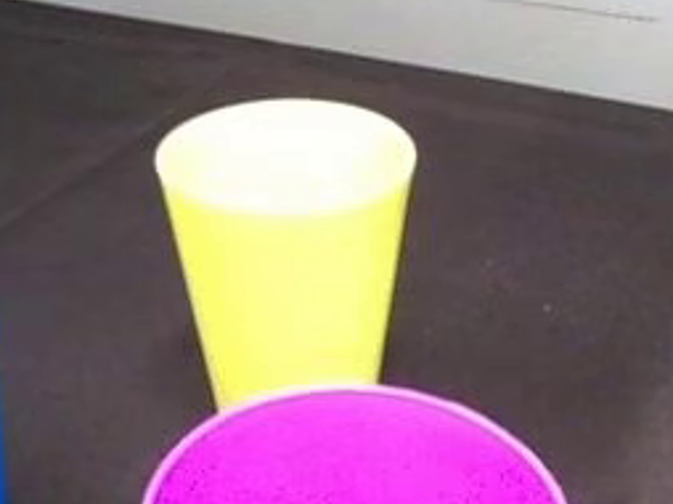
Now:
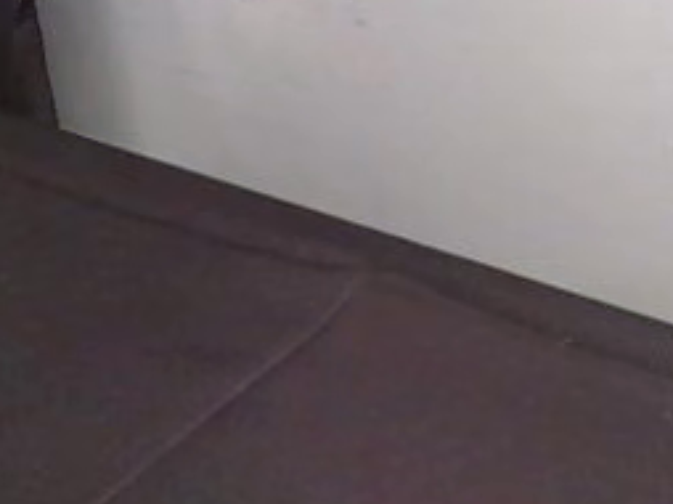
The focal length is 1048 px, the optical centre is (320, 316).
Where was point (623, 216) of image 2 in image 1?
[451, 63]
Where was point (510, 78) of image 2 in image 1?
out of view
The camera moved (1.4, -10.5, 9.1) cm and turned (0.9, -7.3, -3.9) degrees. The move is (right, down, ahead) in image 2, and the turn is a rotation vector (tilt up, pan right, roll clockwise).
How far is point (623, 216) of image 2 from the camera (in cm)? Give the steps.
Same point in image 1: (451, 63)
Lens distortion: small
Corrected for the turn = (451, 63) rotated by (-0.9, 7.3, 3.9) degrees = (606, 88)
Parallax in y = 88 - 216 = -128 px
Pixels from centre = 88 - 316 = -228 px
Depth = (focal length * move down - pixels from centre * move ahead) / parallax = (1048 * (-10.5) - (-228) * 9.1) / (-128) = (-11004 - (-2074.8)) / (-128) = -8929.2 / (-128) = 69.8 cm
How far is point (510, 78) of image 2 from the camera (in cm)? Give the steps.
Same point in image 1: out of view, so can't triangulate
Estimated depth ≈ 69.8 cm
